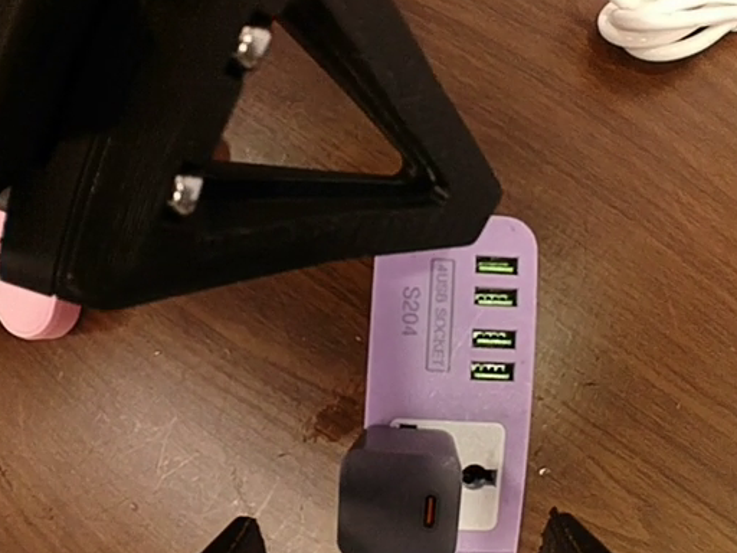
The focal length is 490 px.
> Which is the closer of the two, the point at (147, 248) or the point at (317, 281)?
[A] the point at (147, 248) [B] the point at (317, 281)
A
> what is distance between the point at (147, 248) and the point at (559, 411)
[A] 3.6 inches [B] 5.8 inches
B
> Report the depth value at the point at (503, 69).
[A] 7.1 inches [B] 4.6 inches [C] 11.1 inches
A
> Is it the point at (259, 362) or the point at (172, 244) that's farther from the camera?
[A] the point at (259, 362) [B] the point at (172, 244)
A
> At what distance from the camera does the point at (559, 411) appear?
[A] 6.3 inches [B] 12.2 inches
A
